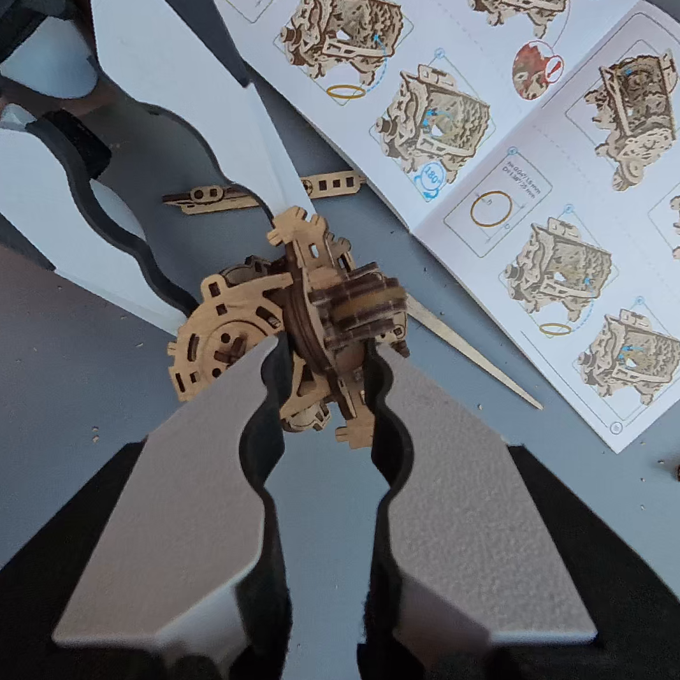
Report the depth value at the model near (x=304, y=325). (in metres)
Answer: Roughly 0.134 metres
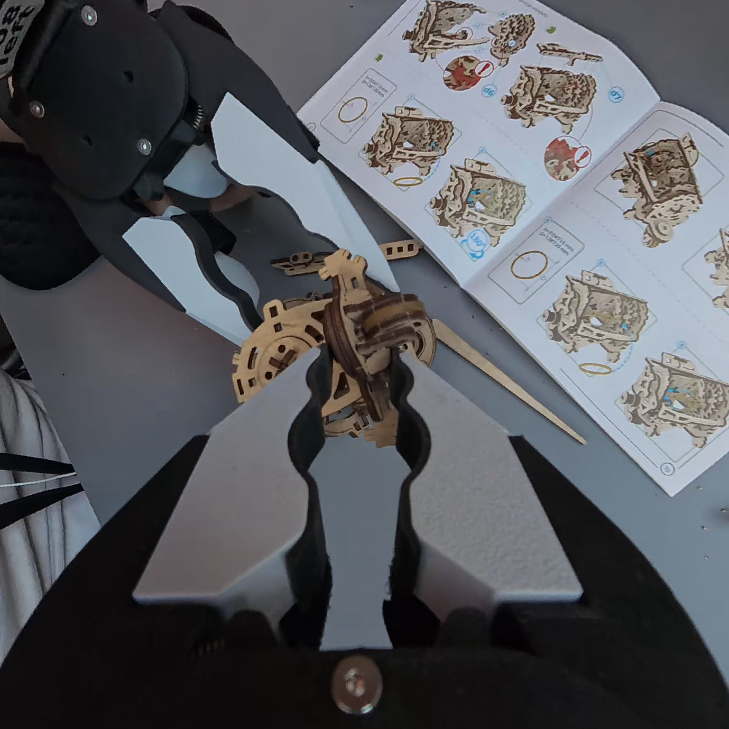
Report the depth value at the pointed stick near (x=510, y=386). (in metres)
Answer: Roughly 0.230 metres
